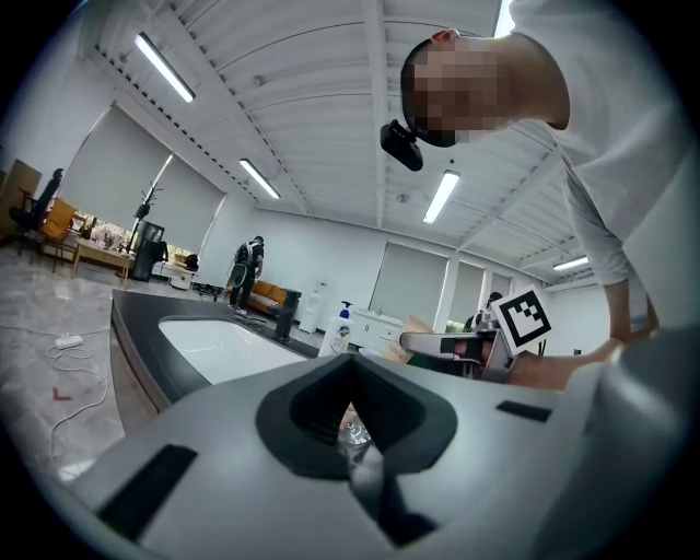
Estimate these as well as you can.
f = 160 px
**Question:** Distance of the spot at pixel (404, 340) from the lens? Round it.
**Answer:** I'd say 0.2 meters.

**Question:** Is the spot at pixel (346, 190) further back in the scene than the spot at pixel (268, 150)? (Y/N)
**Answer:** Y

**Question:** depth check: the spot at pixel (331, 255) beyond the spot at pixel (469, 236)? (Y/N)
**Answer:** Y

**Question:** From the viewpoint of this shot, is the spot at pixel (299, 177) under 2 meters away? (Y/N)
**Answer:** N

